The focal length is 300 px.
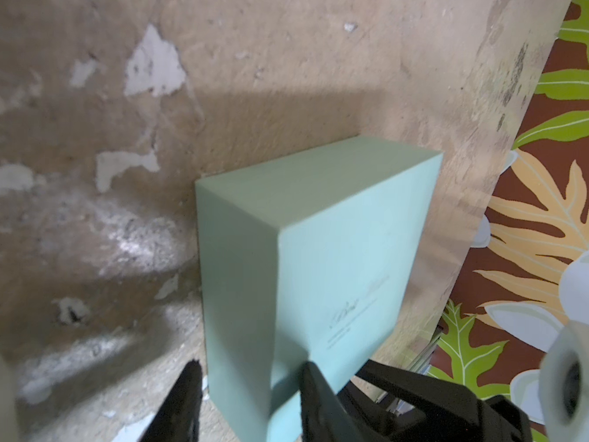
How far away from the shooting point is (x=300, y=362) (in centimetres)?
9.4

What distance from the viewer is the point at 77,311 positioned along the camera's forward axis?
2.75 inches

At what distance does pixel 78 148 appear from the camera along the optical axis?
0.190 ft

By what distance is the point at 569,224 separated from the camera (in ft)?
1.66

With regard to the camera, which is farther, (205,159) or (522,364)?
(522,364)

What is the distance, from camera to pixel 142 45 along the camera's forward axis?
0.06m

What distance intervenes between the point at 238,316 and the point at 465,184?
32.4cm

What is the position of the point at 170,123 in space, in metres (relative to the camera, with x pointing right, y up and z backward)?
(-0.032, 0.023, -0.072)

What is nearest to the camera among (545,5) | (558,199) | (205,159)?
(205,159)

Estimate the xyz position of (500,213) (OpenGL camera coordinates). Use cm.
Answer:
(33.9, 1.4, -55.4)

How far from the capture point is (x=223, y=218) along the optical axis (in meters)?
0.08

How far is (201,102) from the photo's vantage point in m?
0.08

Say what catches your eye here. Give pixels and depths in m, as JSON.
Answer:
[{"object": "box", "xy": [314, 251], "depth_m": 0.078}]

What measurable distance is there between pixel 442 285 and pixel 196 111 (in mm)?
451

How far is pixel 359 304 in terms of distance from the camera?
115mm

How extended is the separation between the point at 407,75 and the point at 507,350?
1.841 ft

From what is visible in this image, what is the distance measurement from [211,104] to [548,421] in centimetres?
14.5

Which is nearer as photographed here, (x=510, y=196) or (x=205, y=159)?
(x=205, y=159)
